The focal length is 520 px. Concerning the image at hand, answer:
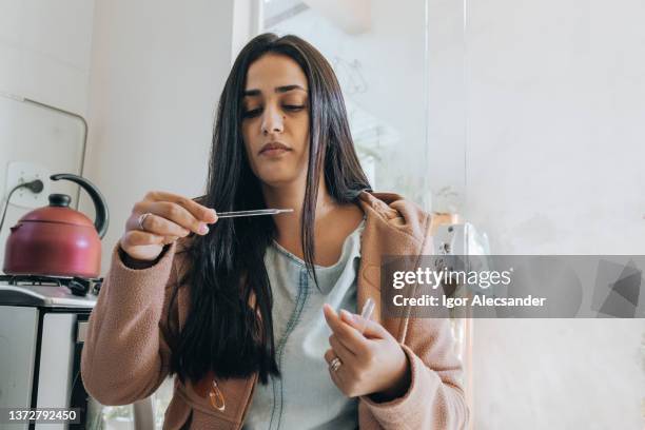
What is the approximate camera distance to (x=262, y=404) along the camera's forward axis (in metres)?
0.69

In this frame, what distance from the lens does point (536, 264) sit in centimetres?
141

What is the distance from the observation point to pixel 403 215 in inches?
31.0

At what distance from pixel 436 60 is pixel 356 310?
1.05m

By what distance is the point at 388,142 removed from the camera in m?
1.47

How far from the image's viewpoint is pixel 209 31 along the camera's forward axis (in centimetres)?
137

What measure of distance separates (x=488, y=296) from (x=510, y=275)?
3.6 inches

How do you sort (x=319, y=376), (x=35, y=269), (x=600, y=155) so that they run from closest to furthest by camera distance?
(x=319, y=376) → (x=35, y=269) → (x=600, y=155)

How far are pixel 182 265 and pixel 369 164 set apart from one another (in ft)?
2.65

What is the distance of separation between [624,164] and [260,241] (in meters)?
1.00

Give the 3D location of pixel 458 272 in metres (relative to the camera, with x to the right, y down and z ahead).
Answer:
(0.33, 0.14, 1.27)

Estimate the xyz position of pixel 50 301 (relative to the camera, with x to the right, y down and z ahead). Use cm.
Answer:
(-47, 15, 90)

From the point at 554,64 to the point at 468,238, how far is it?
0.56 m

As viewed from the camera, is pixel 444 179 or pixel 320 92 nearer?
pixel 320 92

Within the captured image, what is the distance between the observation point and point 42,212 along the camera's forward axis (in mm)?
1058

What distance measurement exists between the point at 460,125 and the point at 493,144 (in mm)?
111

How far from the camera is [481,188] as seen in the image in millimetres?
1530

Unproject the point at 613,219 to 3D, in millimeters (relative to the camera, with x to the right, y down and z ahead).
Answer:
(728, 12, 1305)

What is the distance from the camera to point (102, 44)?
5.48ft

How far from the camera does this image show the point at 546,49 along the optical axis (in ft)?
4.81

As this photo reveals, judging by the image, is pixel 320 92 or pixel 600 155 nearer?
pixel 320 92

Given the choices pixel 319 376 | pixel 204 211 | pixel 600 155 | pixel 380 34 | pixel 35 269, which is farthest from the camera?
pixel 380 34

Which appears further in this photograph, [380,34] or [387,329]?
[380,34]
